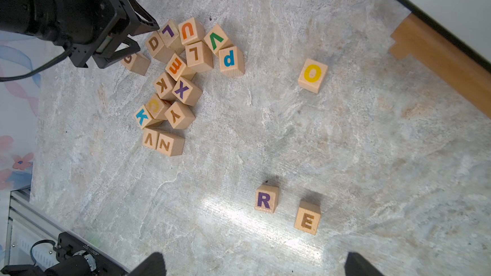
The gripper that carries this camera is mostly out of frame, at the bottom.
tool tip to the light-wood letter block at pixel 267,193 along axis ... 15.8 cm
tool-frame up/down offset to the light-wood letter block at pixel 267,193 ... down 8.1 cm
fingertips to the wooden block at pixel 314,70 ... 22.4 cm
